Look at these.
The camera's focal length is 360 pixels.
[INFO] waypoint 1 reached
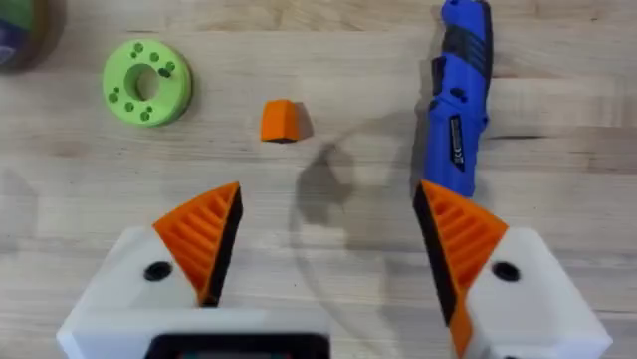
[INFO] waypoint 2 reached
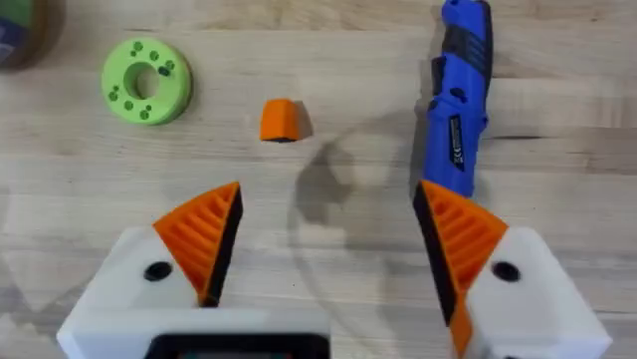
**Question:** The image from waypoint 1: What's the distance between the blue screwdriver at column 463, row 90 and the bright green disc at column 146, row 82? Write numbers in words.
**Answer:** thirty-two centimetres

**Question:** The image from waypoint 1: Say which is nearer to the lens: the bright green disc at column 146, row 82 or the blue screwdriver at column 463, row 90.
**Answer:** the blue screwdriver

